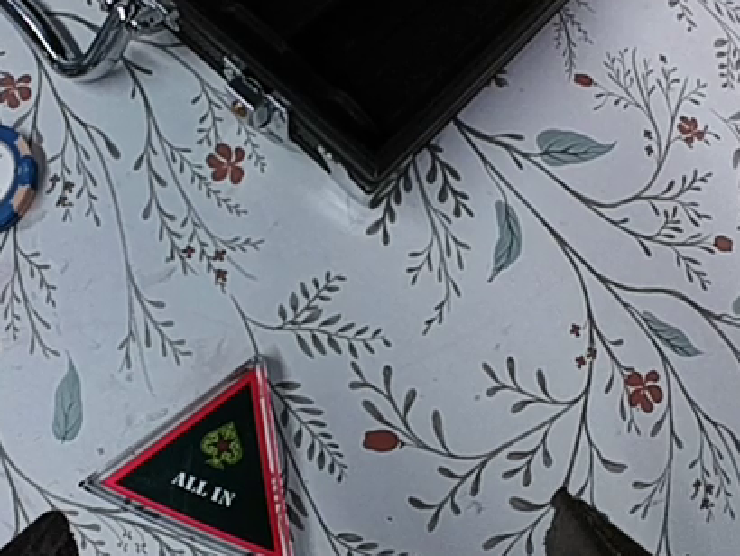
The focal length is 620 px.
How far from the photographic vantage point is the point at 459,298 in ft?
0.649

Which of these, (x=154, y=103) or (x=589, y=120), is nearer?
(x=154, y=103)

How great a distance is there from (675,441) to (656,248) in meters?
0.070

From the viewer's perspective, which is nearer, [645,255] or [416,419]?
[416,419]

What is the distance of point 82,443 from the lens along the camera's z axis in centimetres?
17.3

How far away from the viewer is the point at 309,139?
0.606 ft

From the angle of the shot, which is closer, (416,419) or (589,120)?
(416,419)

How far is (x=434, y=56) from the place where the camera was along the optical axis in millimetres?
188

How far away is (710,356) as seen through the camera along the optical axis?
206 mm

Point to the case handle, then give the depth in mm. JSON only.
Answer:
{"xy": [27, 15], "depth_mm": 193}

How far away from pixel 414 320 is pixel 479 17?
0.342 ft

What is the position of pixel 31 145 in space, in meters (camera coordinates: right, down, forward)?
(-0.118, -0.045, 0.189)

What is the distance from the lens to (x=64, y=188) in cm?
18.8

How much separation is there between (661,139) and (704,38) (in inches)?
2.59

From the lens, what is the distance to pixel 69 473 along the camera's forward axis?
171 mm

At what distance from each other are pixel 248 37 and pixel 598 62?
0.459ft

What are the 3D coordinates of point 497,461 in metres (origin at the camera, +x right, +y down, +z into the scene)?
(0.041, 0.059, 0.189)

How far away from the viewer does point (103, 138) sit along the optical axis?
0.632 ft
